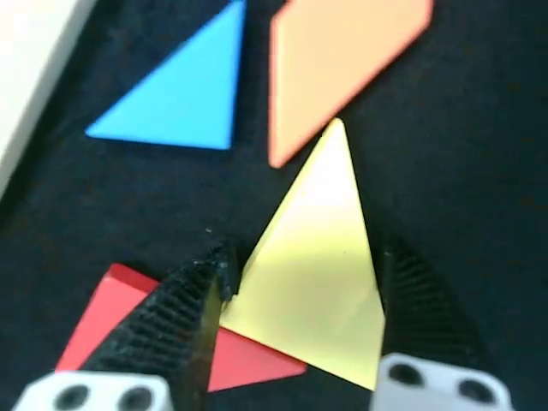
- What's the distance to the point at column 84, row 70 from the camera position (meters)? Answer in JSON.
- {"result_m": 0.09}
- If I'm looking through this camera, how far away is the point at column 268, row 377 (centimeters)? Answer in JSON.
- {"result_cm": 12}
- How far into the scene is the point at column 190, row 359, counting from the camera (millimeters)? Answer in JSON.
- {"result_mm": 84}
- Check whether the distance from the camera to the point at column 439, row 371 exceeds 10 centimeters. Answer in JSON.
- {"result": false}
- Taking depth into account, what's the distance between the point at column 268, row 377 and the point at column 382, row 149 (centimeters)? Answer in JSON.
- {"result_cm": 8}
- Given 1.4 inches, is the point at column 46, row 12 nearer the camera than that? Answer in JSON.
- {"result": false}
